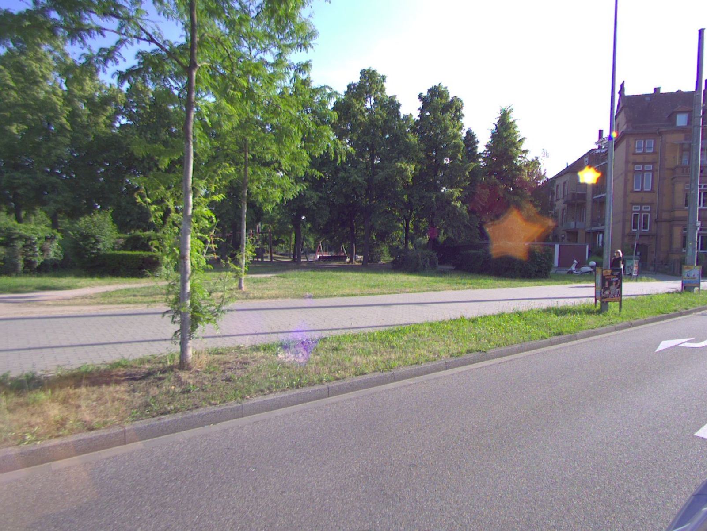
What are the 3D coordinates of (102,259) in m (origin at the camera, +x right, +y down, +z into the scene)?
(-9.44, -0.24, 16.87)

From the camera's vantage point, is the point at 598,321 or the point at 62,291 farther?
the point at 62,291

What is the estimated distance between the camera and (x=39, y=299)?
10393mm

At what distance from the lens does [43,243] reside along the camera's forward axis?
18220 millimetres

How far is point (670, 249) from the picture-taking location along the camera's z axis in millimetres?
39033

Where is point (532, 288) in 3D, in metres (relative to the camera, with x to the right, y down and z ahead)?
(7.06, 0.86, 16.99)

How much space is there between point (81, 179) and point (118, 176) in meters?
2.08

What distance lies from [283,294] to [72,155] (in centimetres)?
2161

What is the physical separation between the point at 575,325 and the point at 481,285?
824 centimetres

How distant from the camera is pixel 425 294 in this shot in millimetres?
13652

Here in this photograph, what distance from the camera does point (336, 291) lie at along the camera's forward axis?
1360cm

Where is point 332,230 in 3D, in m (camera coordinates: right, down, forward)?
(-1.84, -3.07, 39.93)

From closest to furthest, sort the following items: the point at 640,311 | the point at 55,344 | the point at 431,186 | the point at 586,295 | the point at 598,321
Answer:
the point at 55,344 < the point at 598,321 < the point at 640,311 < the point at 586,295 < the point at 431,186

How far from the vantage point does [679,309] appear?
1283cm

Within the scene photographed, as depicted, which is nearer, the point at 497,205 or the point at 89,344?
the point at 89,344

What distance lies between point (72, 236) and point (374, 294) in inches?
460

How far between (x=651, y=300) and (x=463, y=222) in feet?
55.2

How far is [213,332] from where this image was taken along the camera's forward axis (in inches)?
279

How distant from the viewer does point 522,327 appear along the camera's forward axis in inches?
339

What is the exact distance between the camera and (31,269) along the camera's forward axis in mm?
17728

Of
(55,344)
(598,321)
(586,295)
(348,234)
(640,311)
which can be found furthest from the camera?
(348,234)

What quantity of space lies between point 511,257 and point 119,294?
19788 mm

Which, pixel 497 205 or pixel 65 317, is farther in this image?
pixel 497 205
